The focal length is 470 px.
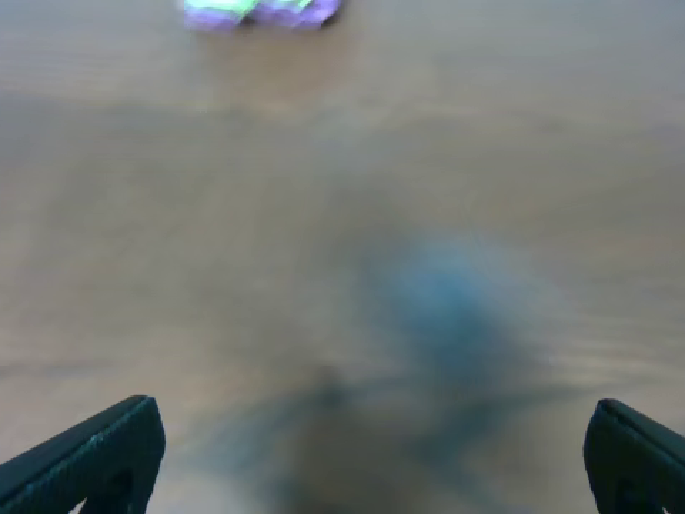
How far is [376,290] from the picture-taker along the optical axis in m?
0.257

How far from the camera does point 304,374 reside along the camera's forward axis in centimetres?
23.1

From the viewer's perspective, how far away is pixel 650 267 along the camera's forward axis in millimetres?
267

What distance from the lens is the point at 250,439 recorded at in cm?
21.4

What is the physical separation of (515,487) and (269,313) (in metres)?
0.145

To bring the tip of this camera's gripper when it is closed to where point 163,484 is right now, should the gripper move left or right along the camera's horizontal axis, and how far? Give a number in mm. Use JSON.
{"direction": "left", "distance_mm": 82}

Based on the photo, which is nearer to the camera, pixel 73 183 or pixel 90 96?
pixel 73 183

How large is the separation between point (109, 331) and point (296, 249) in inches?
4.14

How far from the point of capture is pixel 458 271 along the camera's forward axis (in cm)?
26.4

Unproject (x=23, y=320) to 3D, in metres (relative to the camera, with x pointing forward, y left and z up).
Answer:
(0.244, 0.162, -0.032)

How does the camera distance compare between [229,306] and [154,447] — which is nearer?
[154,447]

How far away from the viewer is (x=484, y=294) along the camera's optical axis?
0.256 metres

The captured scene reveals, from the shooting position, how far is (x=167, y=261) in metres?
0.264

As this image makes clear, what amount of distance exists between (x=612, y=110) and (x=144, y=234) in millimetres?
346

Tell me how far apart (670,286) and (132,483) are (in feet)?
0.953

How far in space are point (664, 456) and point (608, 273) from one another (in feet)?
0.740

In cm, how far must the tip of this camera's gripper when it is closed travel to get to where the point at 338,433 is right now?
13.0

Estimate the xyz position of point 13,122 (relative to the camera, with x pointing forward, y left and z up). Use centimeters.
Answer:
(32.1, 22.0, 9.0)

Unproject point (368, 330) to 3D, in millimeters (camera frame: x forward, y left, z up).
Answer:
(244, -14, -39)

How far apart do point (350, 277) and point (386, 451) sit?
0.306 ft

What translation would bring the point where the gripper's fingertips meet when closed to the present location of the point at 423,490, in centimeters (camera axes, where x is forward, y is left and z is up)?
(10.7, -3.1, -7.0)

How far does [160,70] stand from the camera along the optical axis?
0.355 meters

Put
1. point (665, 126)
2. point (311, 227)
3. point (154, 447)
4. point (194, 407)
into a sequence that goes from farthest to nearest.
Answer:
point (665, 126)
point (311, 227)
point (194, 407)
point (154, 447)

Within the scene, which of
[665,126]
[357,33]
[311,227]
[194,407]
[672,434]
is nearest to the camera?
[672,434]

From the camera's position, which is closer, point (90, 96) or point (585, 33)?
point (90, 96)

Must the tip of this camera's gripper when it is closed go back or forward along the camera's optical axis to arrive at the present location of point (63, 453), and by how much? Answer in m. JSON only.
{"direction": "back", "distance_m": 0.024}

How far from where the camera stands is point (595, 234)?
11.01 inches
